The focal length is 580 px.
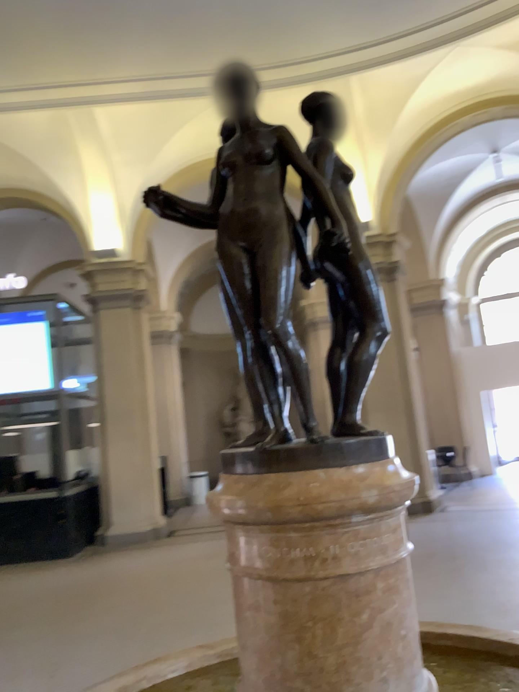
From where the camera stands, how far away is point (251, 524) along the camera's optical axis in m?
1.33

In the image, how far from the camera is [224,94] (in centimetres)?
148

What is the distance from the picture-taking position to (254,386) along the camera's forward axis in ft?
5.03

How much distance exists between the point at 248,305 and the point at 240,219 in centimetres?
21

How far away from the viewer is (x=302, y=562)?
1278mm

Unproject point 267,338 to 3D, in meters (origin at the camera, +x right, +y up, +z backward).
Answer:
(0.02, 0.01, -1.38)

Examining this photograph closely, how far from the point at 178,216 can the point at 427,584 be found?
7.16ft

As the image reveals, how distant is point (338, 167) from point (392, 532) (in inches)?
36.9

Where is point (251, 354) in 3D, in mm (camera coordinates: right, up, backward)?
(-24, -26, -1511)

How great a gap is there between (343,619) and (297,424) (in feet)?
1.41

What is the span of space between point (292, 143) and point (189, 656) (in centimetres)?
190

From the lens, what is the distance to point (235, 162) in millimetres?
1463

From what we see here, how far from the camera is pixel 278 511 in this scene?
127 cm

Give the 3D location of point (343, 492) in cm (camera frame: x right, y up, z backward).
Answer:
(18, -32, -127)

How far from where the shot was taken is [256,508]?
1295 mm

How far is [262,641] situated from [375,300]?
86 cm

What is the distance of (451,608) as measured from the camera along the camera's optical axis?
236 centimetres

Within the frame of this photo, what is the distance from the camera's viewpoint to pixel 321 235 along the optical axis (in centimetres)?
153
